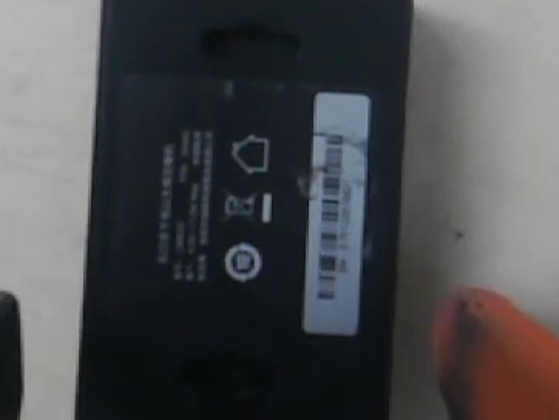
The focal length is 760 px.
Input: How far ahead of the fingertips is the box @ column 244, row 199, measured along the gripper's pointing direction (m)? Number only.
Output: 0.012
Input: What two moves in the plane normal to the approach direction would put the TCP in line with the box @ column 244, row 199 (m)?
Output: 0.001 right, then 0.020 up
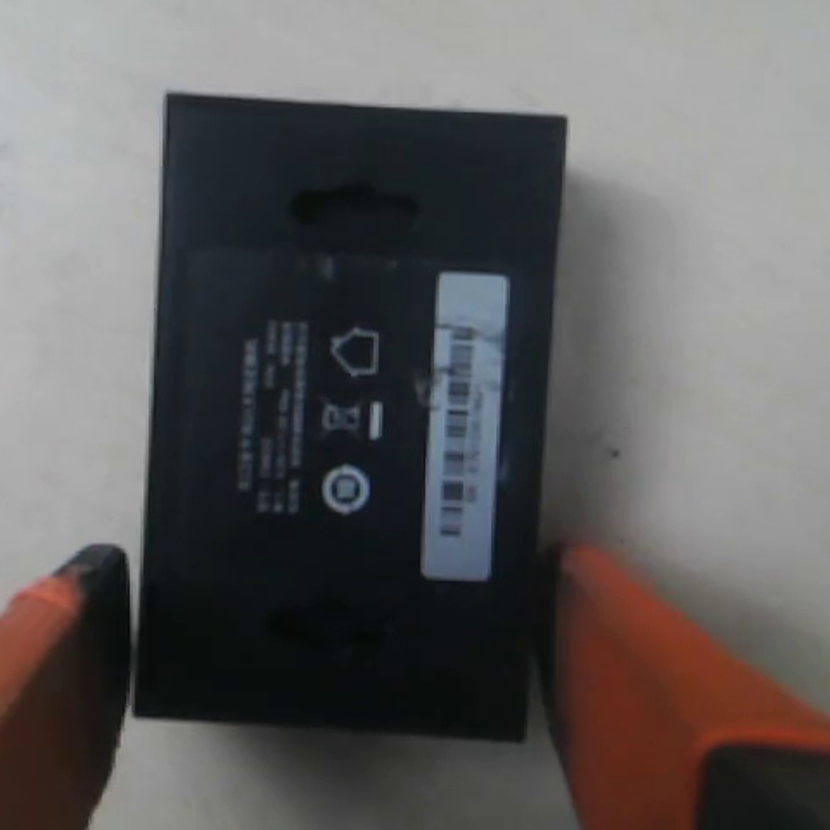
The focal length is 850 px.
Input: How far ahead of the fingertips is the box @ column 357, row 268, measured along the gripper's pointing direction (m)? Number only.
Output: 0.005
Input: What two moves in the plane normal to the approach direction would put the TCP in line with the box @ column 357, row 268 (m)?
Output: 0.002 right, then 0.047 up
